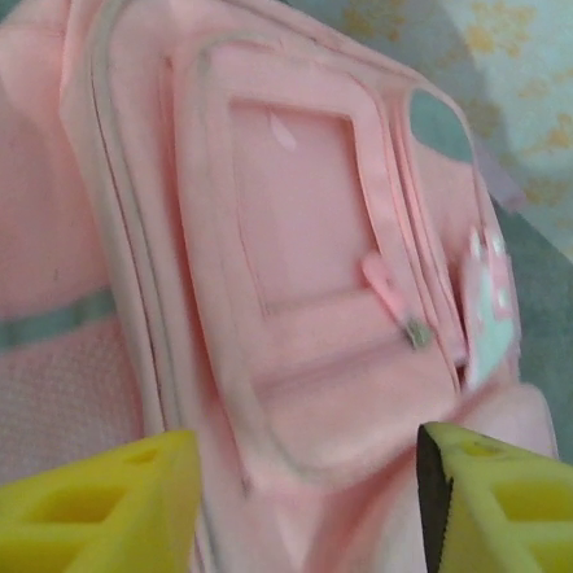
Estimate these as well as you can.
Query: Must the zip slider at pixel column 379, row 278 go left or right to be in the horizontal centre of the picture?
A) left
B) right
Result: A
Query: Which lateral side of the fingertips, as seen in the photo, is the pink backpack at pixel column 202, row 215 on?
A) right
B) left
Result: B
